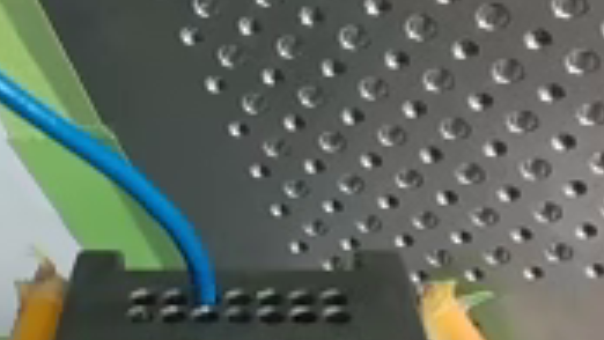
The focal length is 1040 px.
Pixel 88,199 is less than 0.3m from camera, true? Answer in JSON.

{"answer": false}

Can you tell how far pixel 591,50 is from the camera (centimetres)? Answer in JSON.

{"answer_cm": 29.6}

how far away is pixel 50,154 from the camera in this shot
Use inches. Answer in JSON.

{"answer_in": 14.8}

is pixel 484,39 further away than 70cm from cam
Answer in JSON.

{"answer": false}

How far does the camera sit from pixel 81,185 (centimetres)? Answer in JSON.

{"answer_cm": 38.7}

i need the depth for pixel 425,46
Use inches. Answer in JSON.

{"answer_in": 12.1}

